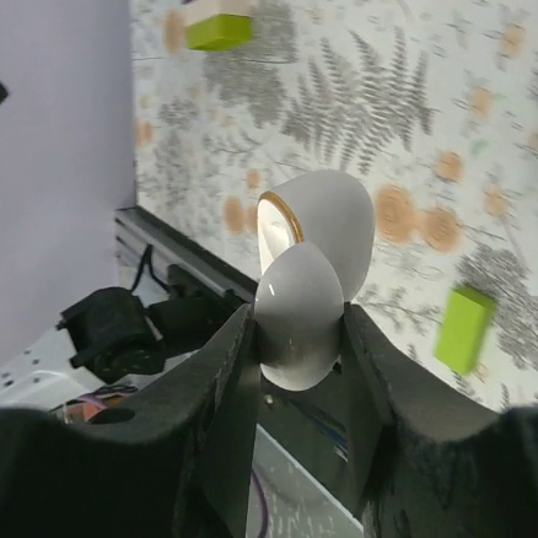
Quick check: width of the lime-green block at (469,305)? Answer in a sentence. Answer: That'd be about 2.6cm.
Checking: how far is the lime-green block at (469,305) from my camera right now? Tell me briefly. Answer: Around 31.2cm.
